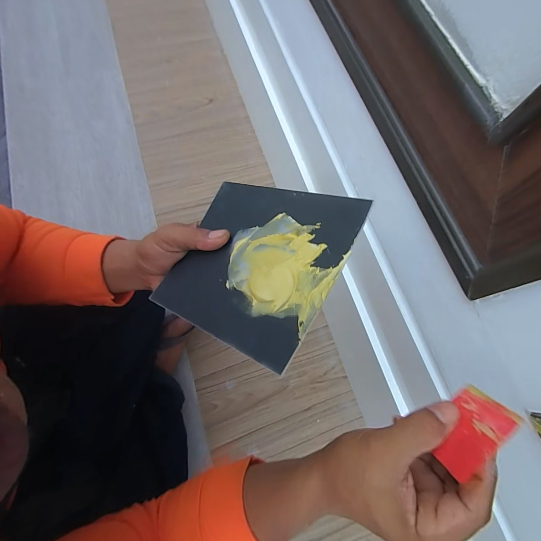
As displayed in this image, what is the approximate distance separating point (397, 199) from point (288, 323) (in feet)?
0.653

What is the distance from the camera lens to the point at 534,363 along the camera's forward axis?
22.7 centimetres

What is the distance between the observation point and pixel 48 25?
828 millimetres

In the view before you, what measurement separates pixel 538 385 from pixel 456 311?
80 mm

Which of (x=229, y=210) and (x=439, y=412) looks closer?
(x=439, y=412)

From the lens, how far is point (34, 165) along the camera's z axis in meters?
0.700

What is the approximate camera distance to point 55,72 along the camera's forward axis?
0.789 metres

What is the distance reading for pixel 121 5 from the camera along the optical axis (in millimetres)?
861

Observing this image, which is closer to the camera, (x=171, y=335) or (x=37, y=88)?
(x=171, y=335)

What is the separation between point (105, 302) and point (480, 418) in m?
0.392

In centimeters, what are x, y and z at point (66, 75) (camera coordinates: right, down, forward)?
(-54.4, -52.1, 78.5)

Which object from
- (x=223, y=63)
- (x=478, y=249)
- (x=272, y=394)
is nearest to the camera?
(x=478, y=249)

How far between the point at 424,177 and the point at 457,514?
0.852ft

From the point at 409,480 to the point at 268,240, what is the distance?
0.210 m

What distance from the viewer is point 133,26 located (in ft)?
2.787

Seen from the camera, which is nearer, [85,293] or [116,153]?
[85,293]

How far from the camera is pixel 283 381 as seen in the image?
23.68 inches

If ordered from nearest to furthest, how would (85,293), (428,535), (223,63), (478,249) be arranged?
(428,535)
(478,249)
(85,293)
(223,63)

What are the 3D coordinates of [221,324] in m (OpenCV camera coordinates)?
(-0.041, 0.044, 0.244)

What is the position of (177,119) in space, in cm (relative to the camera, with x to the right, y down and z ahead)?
(-24.1, -39.1, 76.0)

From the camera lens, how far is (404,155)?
289mm

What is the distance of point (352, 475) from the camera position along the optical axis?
0.210 meters

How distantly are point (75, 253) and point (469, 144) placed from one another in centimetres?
41.8
